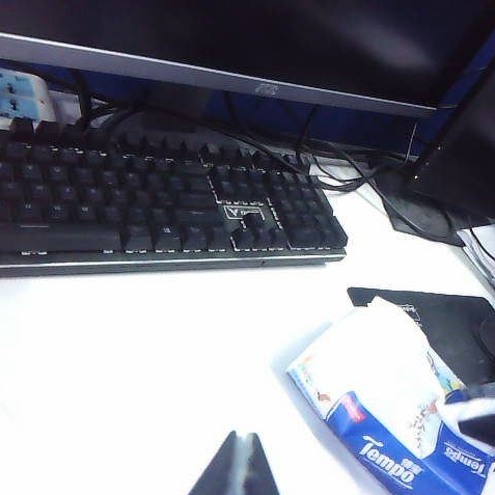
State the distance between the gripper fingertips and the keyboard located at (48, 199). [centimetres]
Around 31.6 cm to the keyboard.
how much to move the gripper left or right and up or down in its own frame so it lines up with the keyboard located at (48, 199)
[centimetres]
Move 17.2 cm left and 5.8 cm down.
